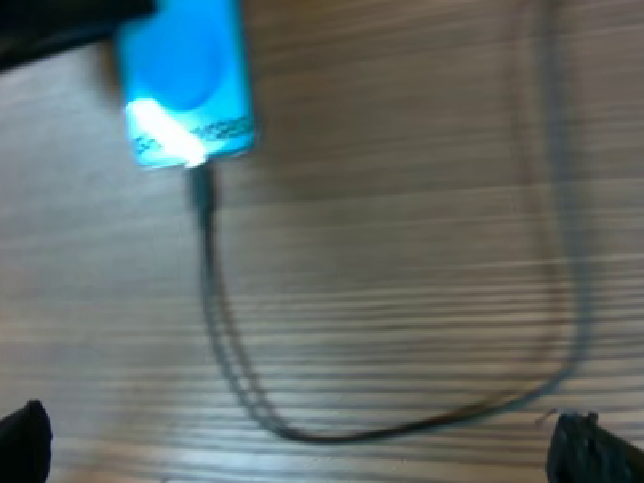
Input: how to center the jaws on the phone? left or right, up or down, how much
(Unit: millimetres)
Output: Left by 60 mm / up by 34 mm.
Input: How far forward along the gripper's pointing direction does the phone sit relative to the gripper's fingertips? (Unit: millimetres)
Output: About 203 mm.
